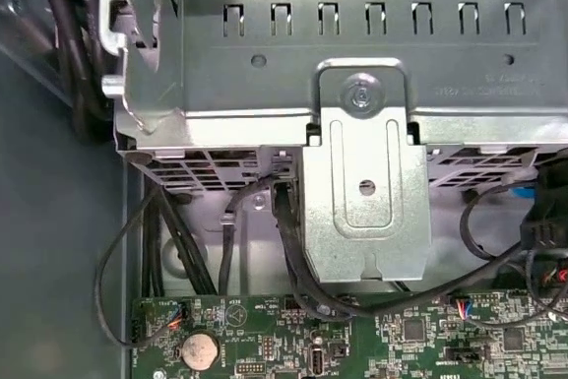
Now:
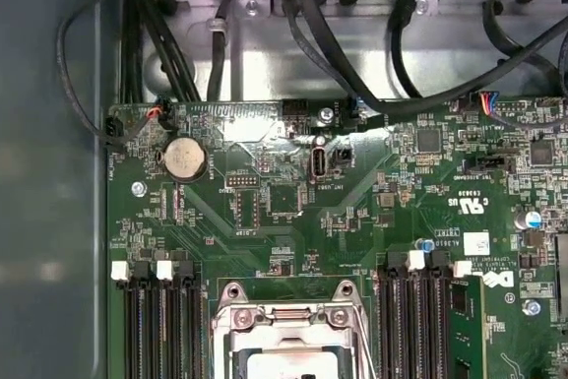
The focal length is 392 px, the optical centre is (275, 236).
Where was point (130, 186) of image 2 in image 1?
[151, 373]
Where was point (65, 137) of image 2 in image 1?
[100, 360]
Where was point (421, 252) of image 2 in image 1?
out of view
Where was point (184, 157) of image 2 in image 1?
[200, 352]
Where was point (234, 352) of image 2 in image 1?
out of view
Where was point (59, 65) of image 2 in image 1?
[96, 305]
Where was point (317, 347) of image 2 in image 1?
out of view
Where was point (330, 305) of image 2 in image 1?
out of view
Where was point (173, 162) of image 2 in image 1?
[190, 356]
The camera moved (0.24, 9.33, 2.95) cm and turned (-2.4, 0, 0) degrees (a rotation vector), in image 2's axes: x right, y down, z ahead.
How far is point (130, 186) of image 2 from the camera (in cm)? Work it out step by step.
In image 1: (151, 373)
Lens distortion: small
Corrected for the turn = (151, 373) rotated by (2.4, 0, 0) degrees = (153, 355)
Shift in y = 355 - 186 = 169 px
Pixels from centre = 355 - 236 = 119 px
Depth = (focal length * move down - pixels from centre * move ahead) / shift = (392 * 9.33 - 119 * 2.95) / 169 = (3657.36 - 351.05) / 169 = 3306.31 / 169 = 19.6 cm
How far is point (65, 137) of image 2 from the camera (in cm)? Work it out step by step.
In image 1: (100, 360)
Lens distortion: small
Corrected for the turn = (100, 360) rotated by (2.4, 0, 0) degrees = (102, 342)
Shift in y = 342 - 137 = 205 px
Pixels from centre = 342 - 236 = 106 px
Depth = (focal length * move down - pixels from centre * move ahead) / shift = (392 * 9.33 - 106 * 2.95) / 205 = (3657.36 - 312.7) / 205 = 3344.66 / 205 = 16.3 cm
